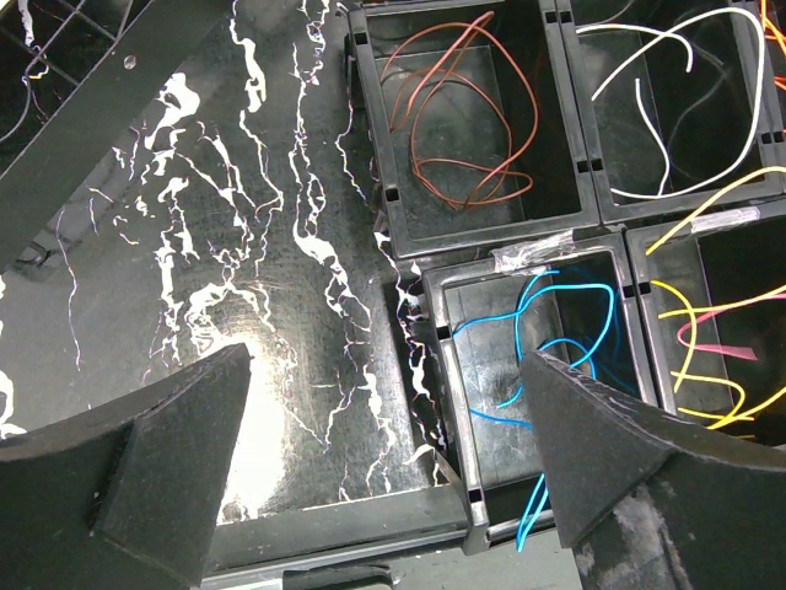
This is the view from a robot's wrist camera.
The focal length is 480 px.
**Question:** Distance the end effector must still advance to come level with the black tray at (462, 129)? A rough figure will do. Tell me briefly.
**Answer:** About 23 centimetres along the axis.

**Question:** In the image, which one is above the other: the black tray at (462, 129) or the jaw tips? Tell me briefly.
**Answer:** In the image, the black tray at (462, 129) is above the jaw tips.

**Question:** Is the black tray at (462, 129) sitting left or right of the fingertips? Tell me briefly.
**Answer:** Looks like right.

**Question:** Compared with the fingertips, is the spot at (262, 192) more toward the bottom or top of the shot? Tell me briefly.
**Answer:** The spot at (262, 192) is closer to the top edge than the fingertips.

